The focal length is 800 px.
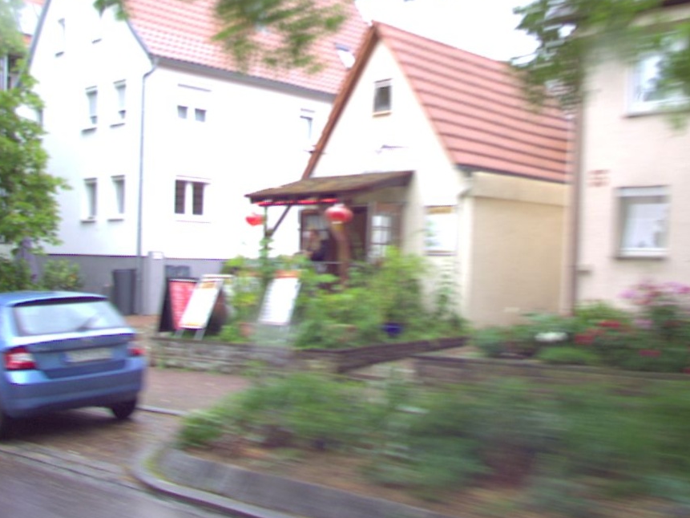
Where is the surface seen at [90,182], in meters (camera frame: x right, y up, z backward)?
(-7.35, 2.14, -23.14)

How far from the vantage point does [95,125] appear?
23764 millimetres

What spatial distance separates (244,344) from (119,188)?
11.5m

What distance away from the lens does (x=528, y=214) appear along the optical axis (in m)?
15.2

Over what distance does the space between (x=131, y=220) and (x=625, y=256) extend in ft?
44.5

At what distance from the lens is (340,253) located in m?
16.3

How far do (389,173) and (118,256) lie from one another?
9.89 meters

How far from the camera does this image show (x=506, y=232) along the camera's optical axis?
14812 millimetres

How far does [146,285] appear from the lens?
20958mm

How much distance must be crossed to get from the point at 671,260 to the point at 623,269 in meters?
0.73

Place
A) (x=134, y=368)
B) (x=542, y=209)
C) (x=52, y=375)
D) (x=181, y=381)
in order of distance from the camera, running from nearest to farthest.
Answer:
(x=52, y=375) < (x=134, y=368) < (x=181, y=381) < (x=542, y=209)

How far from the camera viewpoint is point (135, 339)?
28.6ft

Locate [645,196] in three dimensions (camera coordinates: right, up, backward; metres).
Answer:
(4.64, 0.94, -12.33)

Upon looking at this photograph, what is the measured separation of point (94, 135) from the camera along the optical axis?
22.9m

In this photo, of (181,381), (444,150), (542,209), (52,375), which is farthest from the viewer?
(542,209)

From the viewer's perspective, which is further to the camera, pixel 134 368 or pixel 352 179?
pixel 352 179

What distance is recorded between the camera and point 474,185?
14.0 meters

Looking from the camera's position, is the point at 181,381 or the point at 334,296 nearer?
the point at 181,381

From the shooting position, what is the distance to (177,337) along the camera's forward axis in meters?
13.7

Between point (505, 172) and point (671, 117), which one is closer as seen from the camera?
point (671, 117)

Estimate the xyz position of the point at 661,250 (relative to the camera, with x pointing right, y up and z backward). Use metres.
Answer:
(4.86, 0.13, -12.25)

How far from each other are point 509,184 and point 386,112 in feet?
9.14

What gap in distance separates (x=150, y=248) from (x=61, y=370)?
13355mm
